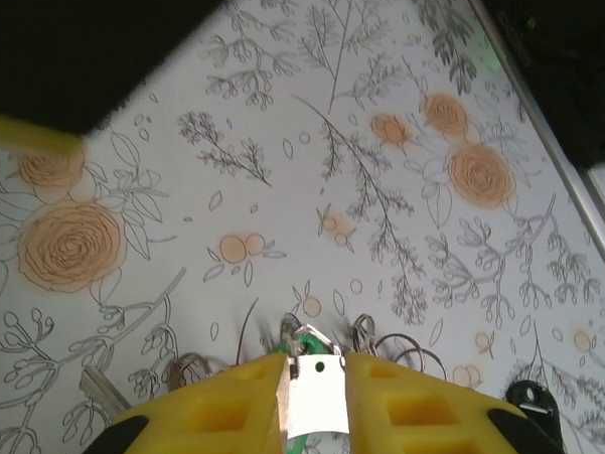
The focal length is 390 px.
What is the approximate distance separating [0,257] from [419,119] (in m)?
0.209

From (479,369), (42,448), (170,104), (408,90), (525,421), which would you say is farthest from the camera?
(408,90)

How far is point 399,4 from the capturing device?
0.824 ft

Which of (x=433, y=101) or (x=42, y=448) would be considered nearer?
(x=42, y=448)

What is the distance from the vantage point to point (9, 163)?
16.9 centimetres

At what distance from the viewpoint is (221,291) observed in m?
0.166

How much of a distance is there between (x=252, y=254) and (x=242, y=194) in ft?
0.095

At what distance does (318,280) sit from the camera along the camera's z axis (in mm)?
175

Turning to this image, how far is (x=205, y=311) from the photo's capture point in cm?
16.2

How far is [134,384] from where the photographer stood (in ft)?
0.485

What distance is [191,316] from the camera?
160 millimetres

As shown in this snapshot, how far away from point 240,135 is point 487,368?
0.524ft

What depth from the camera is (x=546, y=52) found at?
241 millimetres

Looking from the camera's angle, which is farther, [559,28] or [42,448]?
[559,28]

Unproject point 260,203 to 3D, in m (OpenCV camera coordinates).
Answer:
(-0.020, -0.011, 0.183)

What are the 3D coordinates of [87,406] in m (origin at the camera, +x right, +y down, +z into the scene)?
(-0.078, 0.065, 0.143)

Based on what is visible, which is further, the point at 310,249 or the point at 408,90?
the point at 408,90

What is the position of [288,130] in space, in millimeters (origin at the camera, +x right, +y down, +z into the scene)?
(-7, -49, 201)

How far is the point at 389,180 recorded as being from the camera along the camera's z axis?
0.201m

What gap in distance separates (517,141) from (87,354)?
0.244 m

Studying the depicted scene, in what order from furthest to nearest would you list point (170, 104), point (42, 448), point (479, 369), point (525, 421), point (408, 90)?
point (408, 90) → point (170, 104) → point (479, 369) → point (42, 448) → point (525, 421)

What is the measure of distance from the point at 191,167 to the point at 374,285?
0.101 metres

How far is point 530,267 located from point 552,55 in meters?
0.141
